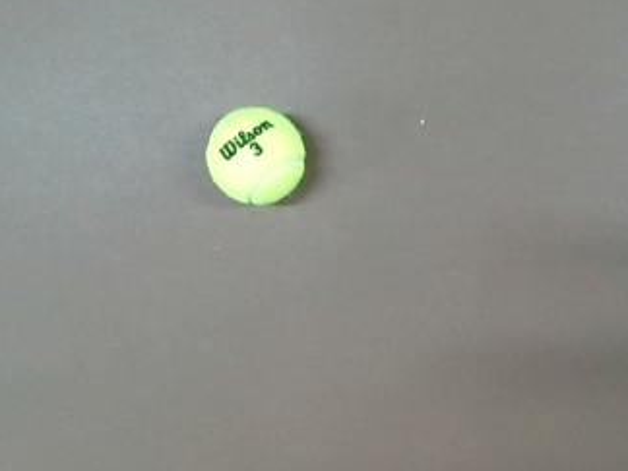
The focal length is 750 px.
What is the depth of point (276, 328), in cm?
58.8
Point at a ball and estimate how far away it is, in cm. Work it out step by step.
Position in the image: (254, 154)
Endpoints: (206, 156), (305, 156)
Size in pixels = 305 - 206 = 99 px
True size ~ 6.7 cm
Depth = focal length * true size / size in pixels = 750 * 6.7 / 99 = 50.8 cm
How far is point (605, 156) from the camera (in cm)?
56.7
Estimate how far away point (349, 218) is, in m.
0.573
